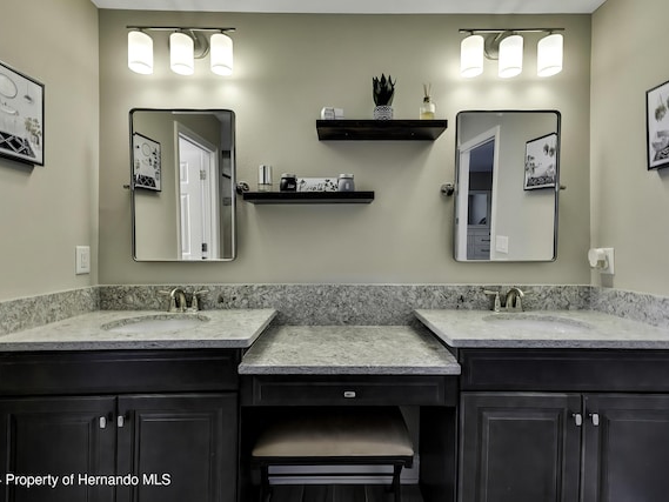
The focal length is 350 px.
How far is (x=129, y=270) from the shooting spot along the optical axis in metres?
1.80

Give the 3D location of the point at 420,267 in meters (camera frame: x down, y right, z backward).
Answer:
(0.08, 0.44, -1.82)

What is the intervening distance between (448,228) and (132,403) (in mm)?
1543

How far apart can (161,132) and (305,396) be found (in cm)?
144

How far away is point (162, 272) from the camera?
181cm

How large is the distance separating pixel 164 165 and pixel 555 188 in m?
1.97

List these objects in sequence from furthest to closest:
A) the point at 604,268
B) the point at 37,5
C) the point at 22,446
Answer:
the point at 604,268 → the point at 37,5 → the point at 22,446

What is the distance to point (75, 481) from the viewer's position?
1.18 metres

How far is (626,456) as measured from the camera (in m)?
1.20

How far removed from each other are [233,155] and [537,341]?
5.07 ft

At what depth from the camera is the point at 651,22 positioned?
147 centimetres

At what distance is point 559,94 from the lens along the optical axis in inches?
71.6

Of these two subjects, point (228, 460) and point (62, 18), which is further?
point (62, 18)

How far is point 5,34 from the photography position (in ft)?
4.15

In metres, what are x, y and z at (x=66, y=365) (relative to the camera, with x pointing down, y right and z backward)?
(0.38, -0.90, -1.19)

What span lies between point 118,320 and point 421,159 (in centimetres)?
161

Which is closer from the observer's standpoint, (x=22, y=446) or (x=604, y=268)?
(x=22, y=446)

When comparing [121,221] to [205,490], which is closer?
[205,490]

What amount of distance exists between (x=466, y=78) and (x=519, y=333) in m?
1.27

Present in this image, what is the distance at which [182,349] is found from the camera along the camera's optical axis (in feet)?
3.99

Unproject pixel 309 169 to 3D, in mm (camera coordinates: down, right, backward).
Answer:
(-412, -125, -1804)

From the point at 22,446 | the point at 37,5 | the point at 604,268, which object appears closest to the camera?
the point at 22,446

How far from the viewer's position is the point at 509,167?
5.85ft
